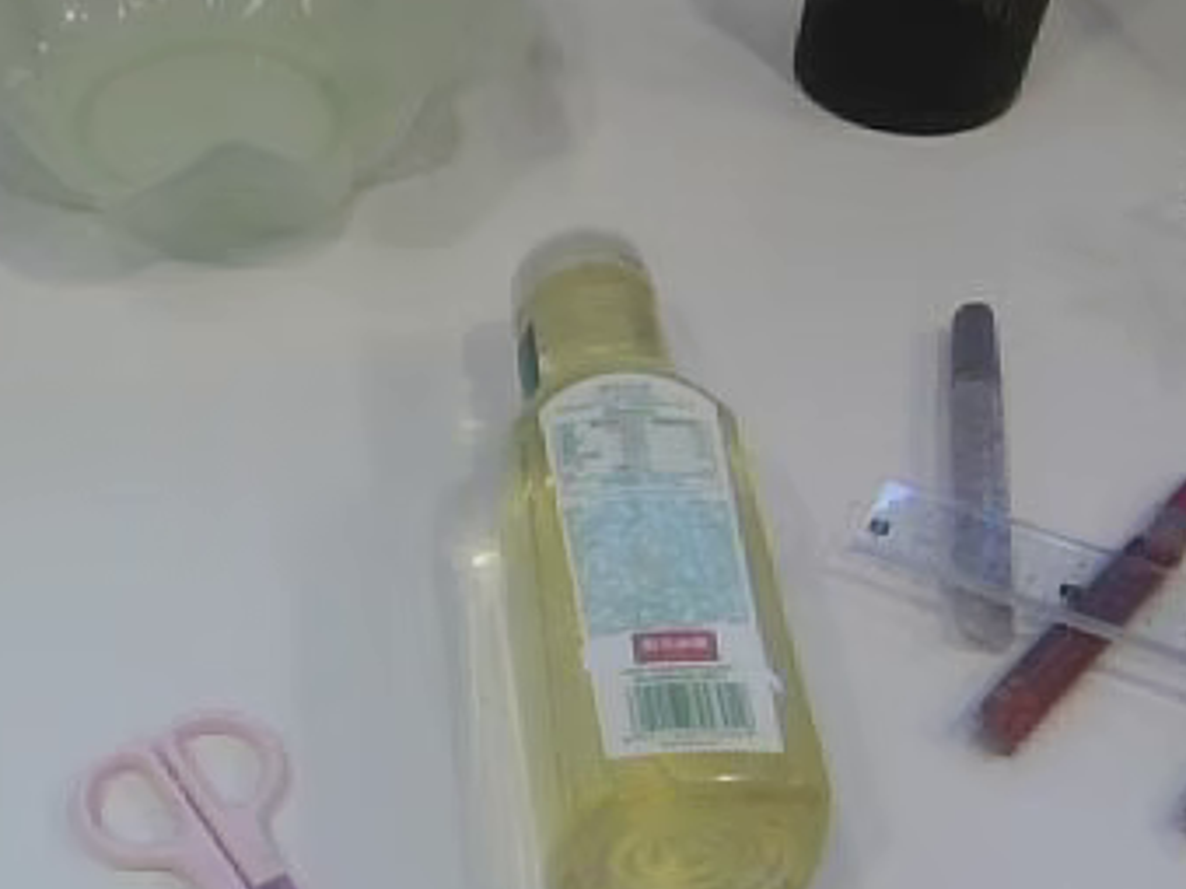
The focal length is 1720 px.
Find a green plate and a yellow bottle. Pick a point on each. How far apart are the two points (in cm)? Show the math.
Green plate: at (183, 57), depth ≈ 63.1 cm
Yellow bottle: at (652, 596), depth ≈ 38.5 cm
Offset in the image plane ≈ 24.6 cm
Depth offset = 63.1 − 38.5 = 24.6 cm
Straight-line distance = √(offset in the image plane² + depth offset²) = √(24.6² + 24.6²) = 34.8 cm
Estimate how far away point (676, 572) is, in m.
0.390
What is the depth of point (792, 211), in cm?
57.1
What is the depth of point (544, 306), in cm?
47.5
